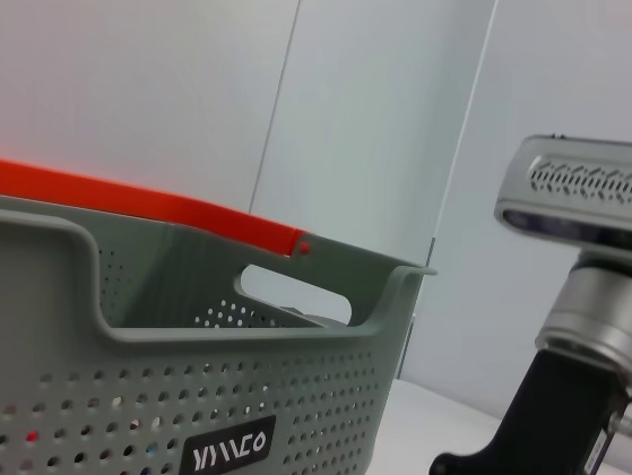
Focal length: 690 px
Prompt: Which one's further back, the point at <267, 379> or the point at <192, 86>?
Response: the point at <192, 86>

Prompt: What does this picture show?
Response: A grey-green plastic basket with small round holes and an orange-red strip along its rim stands near a black and silver device, with pale panels behind them.

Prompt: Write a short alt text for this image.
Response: A perforated basket beside a black and metallic device in front of plain light panels.

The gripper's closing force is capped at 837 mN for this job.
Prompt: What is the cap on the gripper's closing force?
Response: 837 mN

